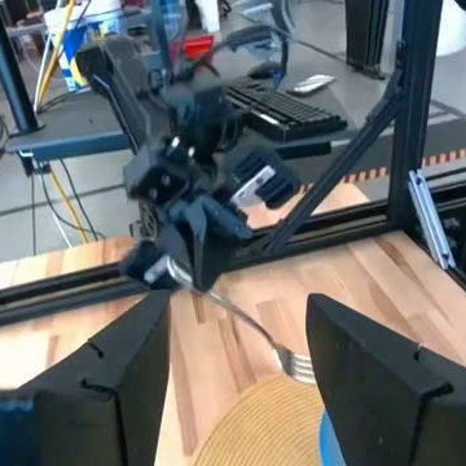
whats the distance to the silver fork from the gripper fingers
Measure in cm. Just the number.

43.4

